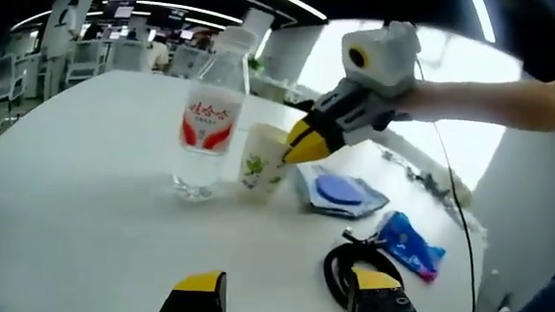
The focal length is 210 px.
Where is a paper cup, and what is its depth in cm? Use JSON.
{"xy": [263, 170], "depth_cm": 23.0}
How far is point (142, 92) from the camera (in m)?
0.454
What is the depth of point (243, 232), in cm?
20.2
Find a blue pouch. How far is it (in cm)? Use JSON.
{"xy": [401, 239], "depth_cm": 29.1}
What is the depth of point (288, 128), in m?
0.638
